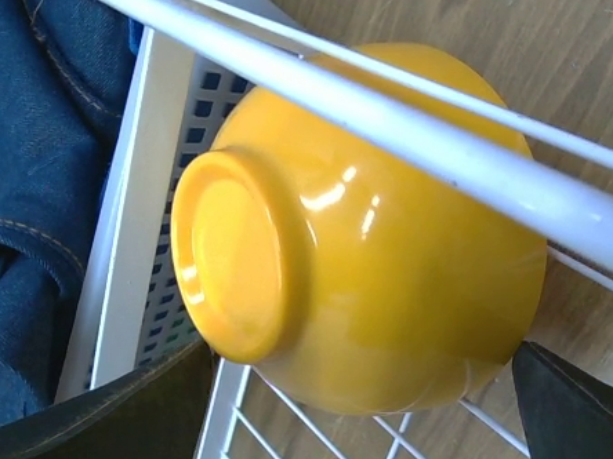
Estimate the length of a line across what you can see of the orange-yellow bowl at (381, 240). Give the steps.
Real size ≈ 9.7 cm
Edges: (179, 186), (503, 364)
Size in pixels = sqrt((503 - 179)^2 + (364 - 186)^2) = 370 px
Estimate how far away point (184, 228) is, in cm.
14.1
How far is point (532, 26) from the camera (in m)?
0.19
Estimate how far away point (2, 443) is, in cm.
8.1
